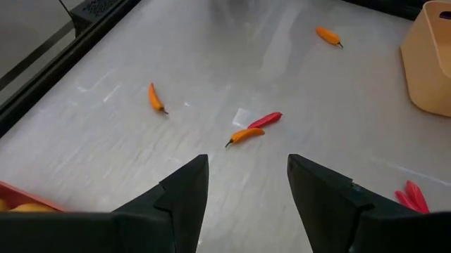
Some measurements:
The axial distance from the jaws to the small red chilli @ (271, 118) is 0.233 m.
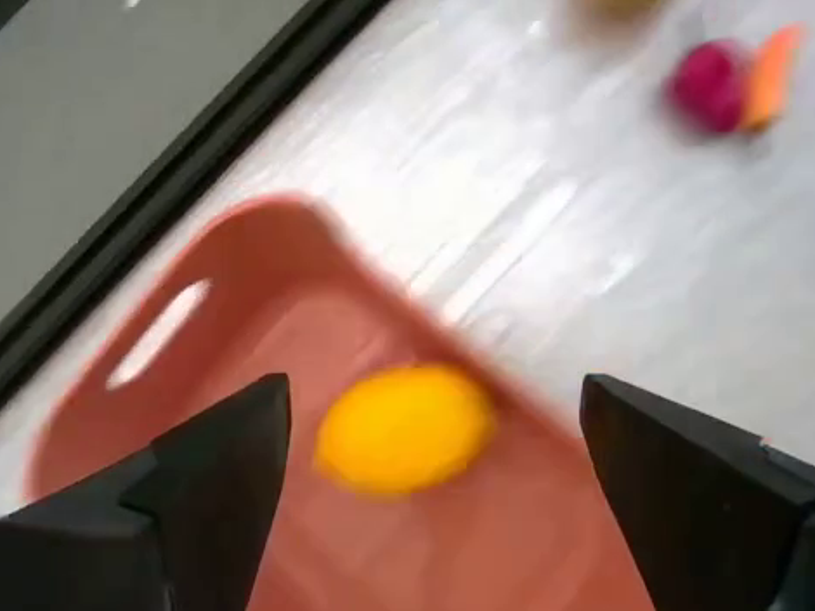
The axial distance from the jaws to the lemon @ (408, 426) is 0.075 m.
